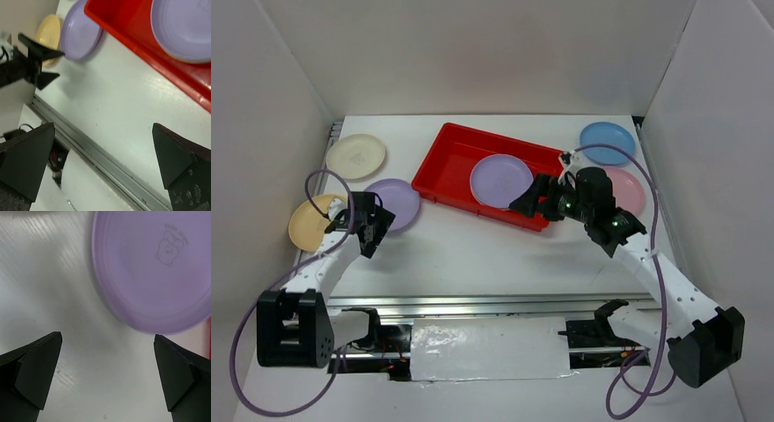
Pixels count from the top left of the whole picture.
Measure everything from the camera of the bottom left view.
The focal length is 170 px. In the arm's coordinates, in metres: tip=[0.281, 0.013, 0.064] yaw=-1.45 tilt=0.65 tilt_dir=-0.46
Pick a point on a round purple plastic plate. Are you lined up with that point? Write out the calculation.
Round purple plastic plate: pixel (170, 267)
Going straight down, the gripper lands at: (90, 317)
Gap right in the picture ≈ 0.102 m
Gap up in the picture ≈ 0.053 m
Picture right, in the arm's axes = (cos(yaw), sin(yaw)) = (cos(-1.45), sin(-1.45)) = (0.121, -0.993)
Picture up, in the arm's axes = (-sin(yaw), cos(yaw)) = (0.993, 0.121)
Move = gap right × picture right + gap up × picture up = 0.102 × (0.121, -0.993) + 0.053 × (0.993, 0.121) = (0.065, -0.095) m
New position = tip + move = (0.281, 0.013) + (0.065, -0.095) = (0.346, -0.082) m
Distance to move = √(0.065² + (-0.095)²) = 0.115 m
Lined up (within 0.02 m)? 0.115 ≥ 0.02, so no
